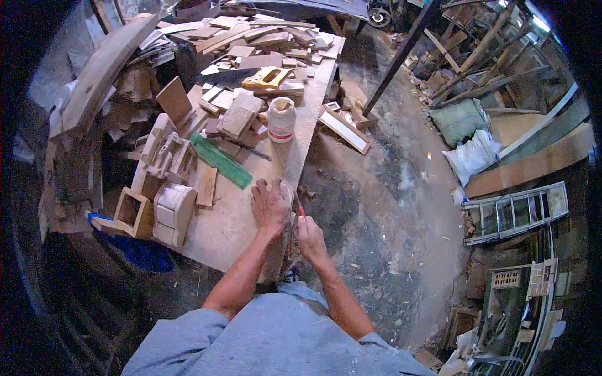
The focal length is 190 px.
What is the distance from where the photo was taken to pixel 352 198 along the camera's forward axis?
1.526 meters

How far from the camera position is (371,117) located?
5.493ft

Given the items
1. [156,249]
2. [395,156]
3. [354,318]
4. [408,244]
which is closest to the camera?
[354,318]

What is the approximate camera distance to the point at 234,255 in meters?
0.462

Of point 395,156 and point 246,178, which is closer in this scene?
point 246,178

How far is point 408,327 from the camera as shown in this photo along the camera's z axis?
1.230 metres

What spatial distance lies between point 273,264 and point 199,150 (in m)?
0.390

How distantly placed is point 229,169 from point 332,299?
42.9cm

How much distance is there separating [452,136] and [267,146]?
6.894 ft

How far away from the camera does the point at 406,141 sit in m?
1.771

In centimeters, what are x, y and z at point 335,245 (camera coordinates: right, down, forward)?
(22.0, 38.2, 139.7)

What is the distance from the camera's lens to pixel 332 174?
5.119 feet

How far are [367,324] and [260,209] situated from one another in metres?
0.366

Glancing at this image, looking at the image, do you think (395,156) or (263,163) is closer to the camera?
(263,163)

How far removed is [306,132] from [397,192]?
4.287ft

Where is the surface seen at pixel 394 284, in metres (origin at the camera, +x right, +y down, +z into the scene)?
(0.731, 0.744, 1.339)

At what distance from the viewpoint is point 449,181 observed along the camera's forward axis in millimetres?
1673

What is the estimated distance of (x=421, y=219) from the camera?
5.020 ft

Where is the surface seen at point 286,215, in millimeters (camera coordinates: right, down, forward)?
(-45, 52, 459)

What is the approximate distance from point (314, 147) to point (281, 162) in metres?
1.055

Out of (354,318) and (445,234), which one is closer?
(354,318)

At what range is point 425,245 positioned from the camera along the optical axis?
144.4cm

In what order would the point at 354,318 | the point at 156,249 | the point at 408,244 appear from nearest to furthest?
the point at 354,318 < the point at 156,249 < the point at 408,244
